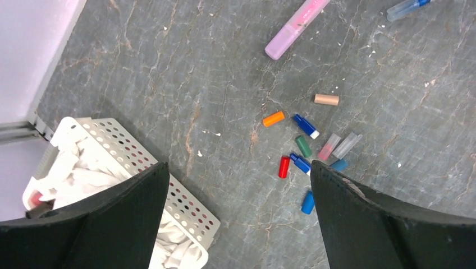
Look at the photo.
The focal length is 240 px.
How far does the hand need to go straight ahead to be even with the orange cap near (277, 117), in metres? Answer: approximately 0.16m
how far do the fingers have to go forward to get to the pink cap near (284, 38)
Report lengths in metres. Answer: approximately 0.22m
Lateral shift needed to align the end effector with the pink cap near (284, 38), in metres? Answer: right: 0.06m
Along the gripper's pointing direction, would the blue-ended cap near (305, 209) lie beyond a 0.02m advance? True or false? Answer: true
